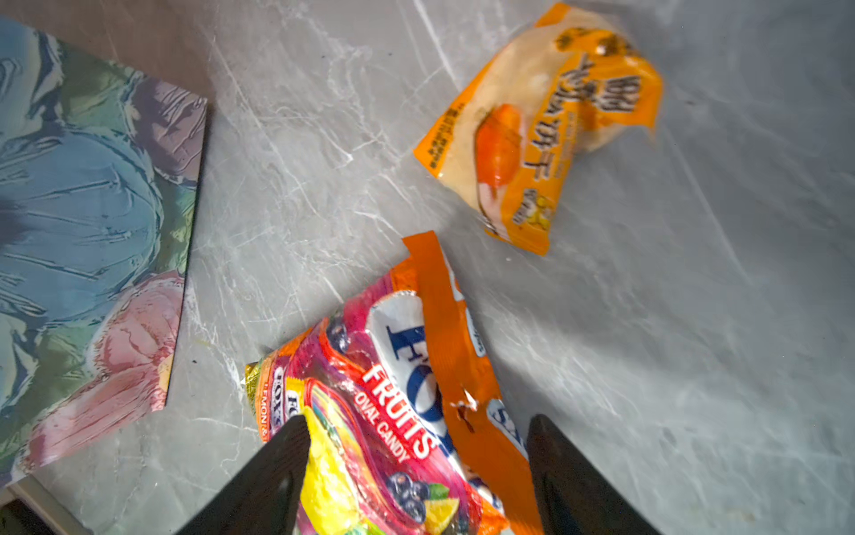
* **the orange packet near (568, 86) lateral position vs fingertips (inches):** right: 2.1
* **the orange packet near (568, 86) along-axis distance ahead of gripper (inches):** 2.4
* **the orange packet near (568, 86) vertical alignment error from the tool axis, hand camera (inches):** up: 3.6
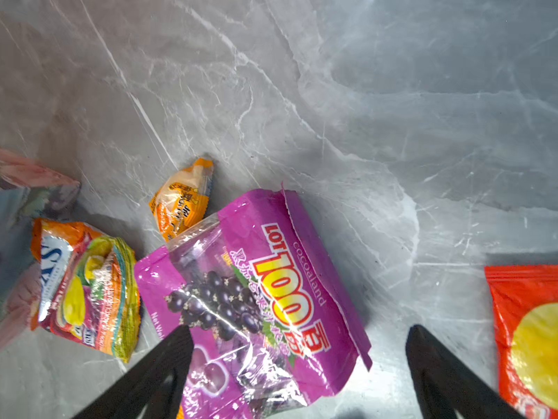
* **the small orange packet near (179, 203) lateral position vs fingertips (inches):** left: 4.4
* **the magenta pouch along-axis distance ahead of gripper (inches):** 2.3
